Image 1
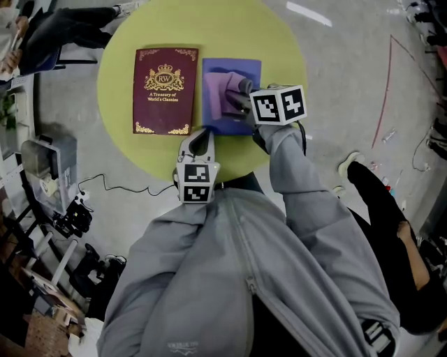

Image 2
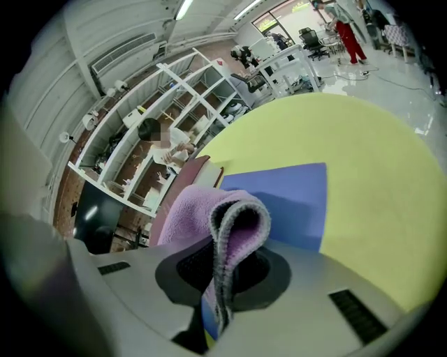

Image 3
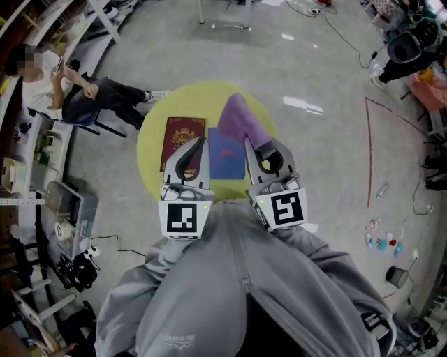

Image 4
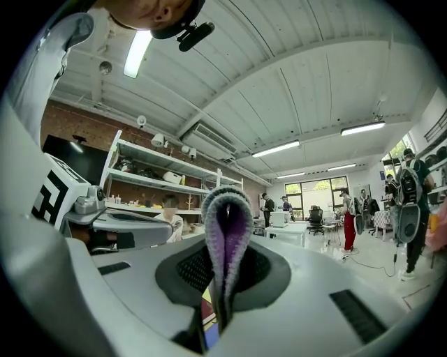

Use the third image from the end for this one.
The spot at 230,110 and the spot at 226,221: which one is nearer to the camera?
Pretty sure it's the spot at 226,221.
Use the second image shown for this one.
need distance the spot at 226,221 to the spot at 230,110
Just about 2.811 m.
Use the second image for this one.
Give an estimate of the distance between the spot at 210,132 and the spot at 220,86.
The distance is about 1.247 m.
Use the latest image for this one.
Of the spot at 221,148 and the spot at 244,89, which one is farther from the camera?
The spot at 221,148 is the farther one.
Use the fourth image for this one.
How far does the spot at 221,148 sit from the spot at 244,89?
I'd say 1.571 m.
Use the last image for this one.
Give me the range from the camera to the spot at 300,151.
3.091 m, roughly.
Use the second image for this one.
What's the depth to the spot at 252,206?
I'd estimate 0.075 m.
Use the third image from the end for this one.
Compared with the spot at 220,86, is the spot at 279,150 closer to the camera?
Yes
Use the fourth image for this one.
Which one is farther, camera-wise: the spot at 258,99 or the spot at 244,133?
I think the spot at 244,133.
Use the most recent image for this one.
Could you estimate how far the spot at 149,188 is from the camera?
I'd estimate 1.857 m.
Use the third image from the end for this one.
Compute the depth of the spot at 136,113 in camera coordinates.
1.103 m, roughly.
